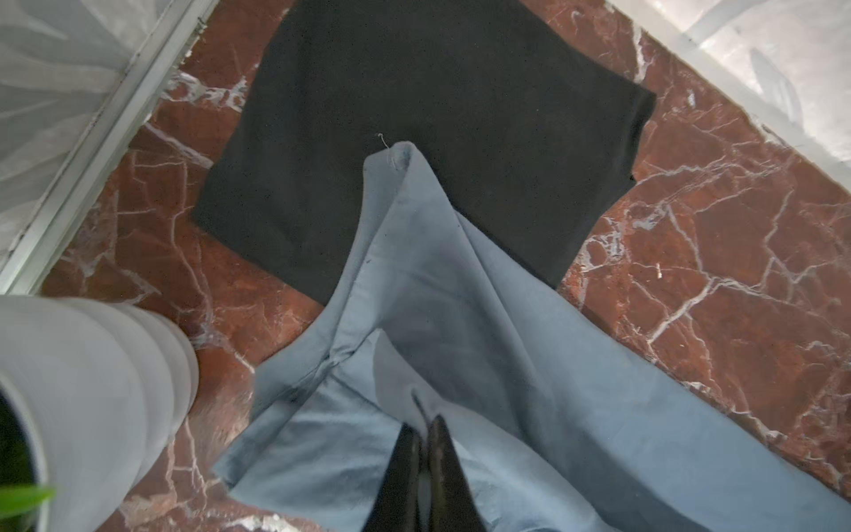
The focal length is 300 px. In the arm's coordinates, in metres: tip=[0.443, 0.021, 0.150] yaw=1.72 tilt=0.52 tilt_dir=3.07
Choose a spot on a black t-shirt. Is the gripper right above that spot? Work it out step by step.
Black t-shirt: pixel (415, 115)
Going straight down, the gripper lands at: (397, 343)
Error right in the picture ~ 0.009 m
Error up in the picture ~ 0.148 m
Picture right, in the arm's axes = (cos(yaw), sin(yaw)) = (cos(1.72), sin(1.72)) = (-0.149, 0.989)
Picture up, in the arm's axes = (-sin(yaw), cos(yaw)) = (-0.989, -0.149)
Move = error right * picture right + error up * picture up = 0.009 * (-0.149, 0.989) + 0.148 * (-0.989, -0.149) = (-0.148, -0.013) m
New position = tip + move = (0.443, 0.021) + (-0.148, -0.013) = (0.295, 0.008) m
Distance to move = sqrt((-0.148)**2 + (-0.013)**2) = 0.149 m
Lined up (within 0.02 m)? 0.149 >= 0.02, so no
